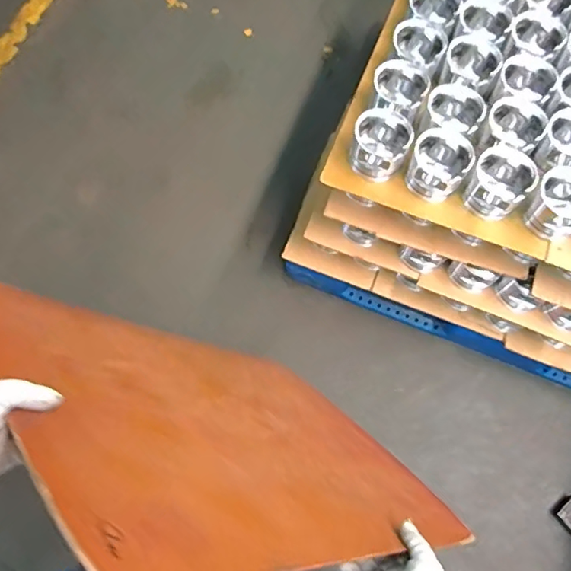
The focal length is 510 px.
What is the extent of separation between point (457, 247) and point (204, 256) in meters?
0.74

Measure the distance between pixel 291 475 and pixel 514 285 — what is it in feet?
2.52

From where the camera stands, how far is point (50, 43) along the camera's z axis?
1.77 m

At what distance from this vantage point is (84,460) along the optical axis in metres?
0.42

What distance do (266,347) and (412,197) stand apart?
0.61 metres

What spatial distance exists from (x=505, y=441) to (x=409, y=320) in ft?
1.32

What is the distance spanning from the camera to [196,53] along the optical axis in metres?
1.79

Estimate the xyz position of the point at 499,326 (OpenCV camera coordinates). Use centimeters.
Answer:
(54.1, 10.3, 128.7)

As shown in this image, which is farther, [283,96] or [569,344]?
[283,96]

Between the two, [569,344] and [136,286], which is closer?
[569,344]

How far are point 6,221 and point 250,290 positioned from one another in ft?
2.55

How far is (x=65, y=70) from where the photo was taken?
1.77 metres

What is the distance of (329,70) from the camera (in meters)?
1.77

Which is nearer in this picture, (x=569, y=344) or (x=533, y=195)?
(x=533, y=195)

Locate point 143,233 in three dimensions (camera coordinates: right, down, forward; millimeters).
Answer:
(-434, -159, 1555)

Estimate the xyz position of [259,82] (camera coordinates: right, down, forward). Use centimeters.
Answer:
(-8.9, -70.6, 177.2)

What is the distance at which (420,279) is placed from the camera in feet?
4.06

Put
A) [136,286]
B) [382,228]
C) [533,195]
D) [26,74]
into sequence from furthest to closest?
1. [26,74]
2. [136,286]
3. [382,228]
4. [533,195]

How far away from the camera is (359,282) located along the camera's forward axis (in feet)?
4.38

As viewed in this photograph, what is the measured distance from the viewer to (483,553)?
126.5 cm

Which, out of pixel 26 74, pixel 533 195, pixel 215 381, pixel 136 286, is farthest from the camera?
pixel 26 74

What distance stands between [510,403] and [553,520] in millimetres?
294

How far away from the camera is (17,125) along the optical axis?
65.62 inches
